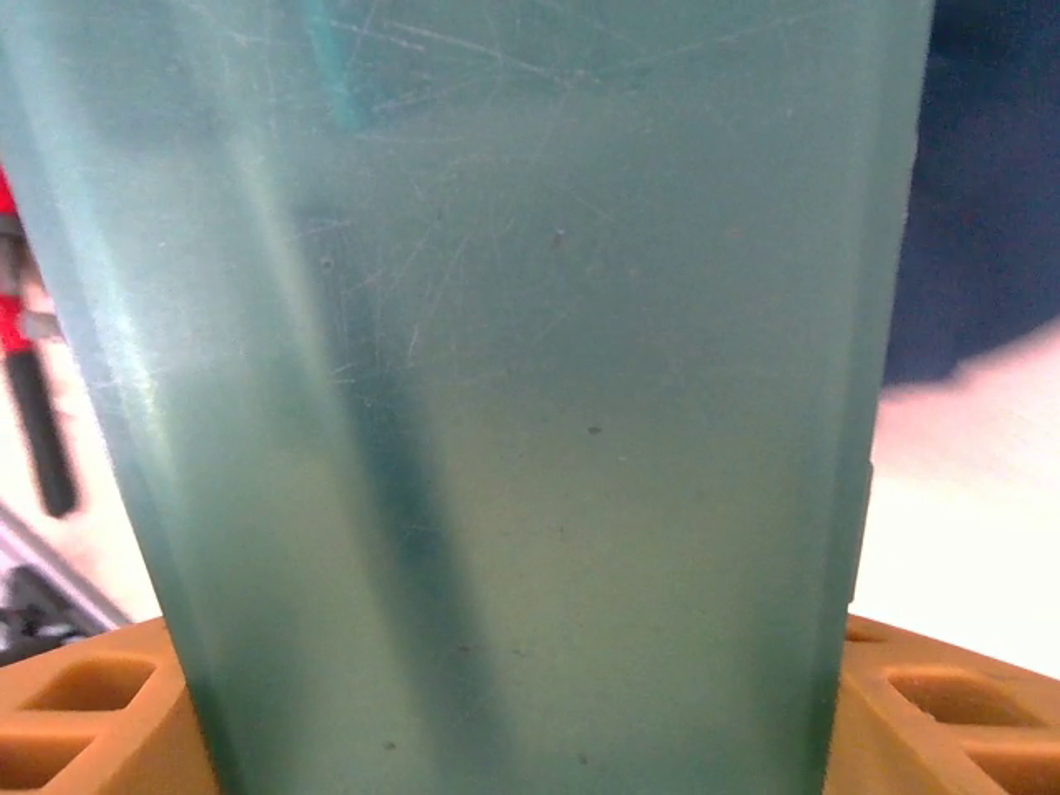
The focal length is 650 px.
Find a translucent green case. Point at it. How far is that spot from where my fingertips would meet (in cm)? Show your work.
Where the fingertips would meet: at (530, 628), depth ≈ 9.4 cm
Translucent green case: at (530, 332), depth ≈ 5.6 cm
Forward = object depth - fingertip depth = 5.6 - 9.4 = -3.8 cm
Right of the fingertips ≈ 0.0 cm
Down from the fingertips ≈ -3.9 cm
Straight-line distance = √(forward² + right² + down²) = √((-3.8)² + 0.0² + (-3.9)²) = 5.4 cm
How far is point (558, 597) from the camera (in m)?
0.06
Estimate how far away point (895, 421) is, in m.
0.20
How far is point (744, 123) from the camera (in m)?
0.05
